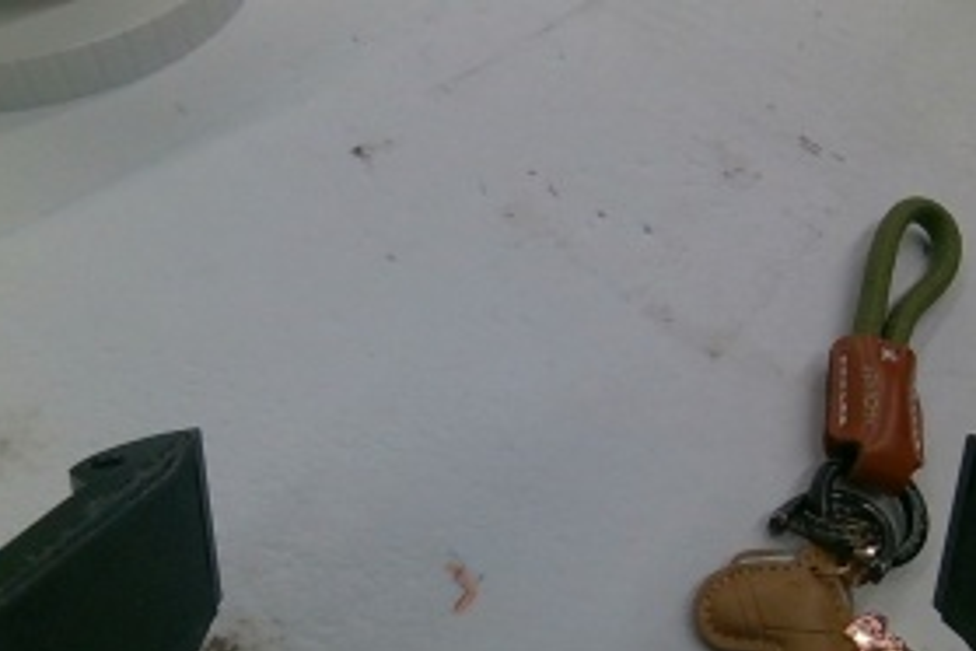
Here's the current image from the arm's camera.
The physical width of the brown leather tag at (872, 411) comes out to 0.9 in.
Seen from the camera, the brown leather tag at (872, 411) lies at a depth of 7.0 in.
